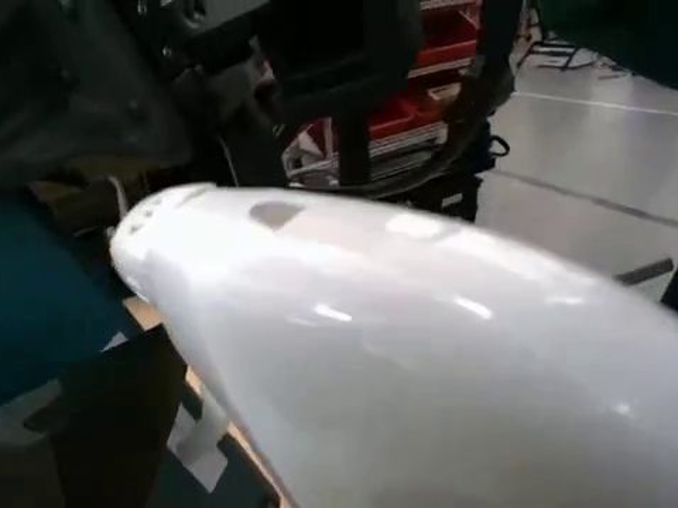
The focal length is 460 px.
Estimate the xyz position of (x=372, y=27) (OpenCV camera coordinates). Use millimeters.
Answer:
(7, -49, 100)

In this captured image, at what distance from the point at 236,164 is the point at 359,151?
0.505 metres

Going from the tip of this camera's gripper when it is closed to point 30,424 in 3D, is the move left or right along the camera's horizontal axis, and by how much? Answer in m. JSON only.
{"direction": "left", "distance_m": 0.041}

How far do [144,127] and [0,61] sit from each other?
0.032m

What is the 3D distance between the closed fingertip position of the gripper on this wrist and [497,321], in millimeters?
58

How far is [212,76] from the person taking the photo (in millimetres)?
133

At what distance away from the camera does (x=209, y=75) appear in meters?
0.132

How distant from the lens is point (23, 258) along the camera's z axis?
10.2 cm

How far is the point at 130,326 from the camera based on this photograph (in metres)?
0.126

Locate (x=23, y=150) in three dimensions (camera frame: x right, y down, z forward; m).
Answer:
(-0.070, -0.023, 0.095)

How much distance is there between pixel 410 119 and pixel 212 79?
2427mm

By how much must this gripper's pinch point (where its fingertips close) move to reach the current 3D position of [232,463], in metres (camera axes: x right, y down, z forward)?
(-0.037, 0.052, 0.044)

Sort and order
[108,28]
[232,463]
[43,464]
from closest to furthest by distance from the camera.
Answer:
1. [43,464]
2. [108,28]
3. [232,463]

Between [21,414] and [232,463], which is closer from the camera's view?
[21,414]

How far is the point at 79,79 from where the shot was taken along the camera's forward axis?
0.101m

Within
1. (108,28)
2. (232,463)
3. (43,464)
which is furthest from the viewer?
(232,463)

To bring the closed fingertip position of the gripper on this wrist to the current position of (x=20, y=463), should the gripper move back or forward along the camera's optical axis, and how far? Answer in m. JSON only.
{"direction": "back", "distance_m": 0.061}

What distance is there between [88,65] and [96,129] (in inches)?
0.56

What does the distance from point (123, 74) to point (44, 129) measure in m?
0.022

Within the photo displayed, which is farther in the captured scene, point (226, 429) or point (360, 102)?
point (226, 429)

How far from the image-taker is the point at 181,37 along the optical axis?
108mm

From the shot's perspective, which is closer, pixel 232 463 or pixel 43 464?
pixel 43 464

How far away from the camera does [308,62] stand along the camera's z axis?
0.357 ft

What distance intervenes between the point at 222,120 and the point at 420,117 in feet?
7.999

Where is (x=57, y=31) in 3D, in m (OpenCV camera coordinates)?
(-0.062, -0.049, 0.095)

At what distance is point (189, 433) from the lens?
0.462 ft

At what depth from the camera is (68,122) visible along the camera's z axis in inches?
3.99
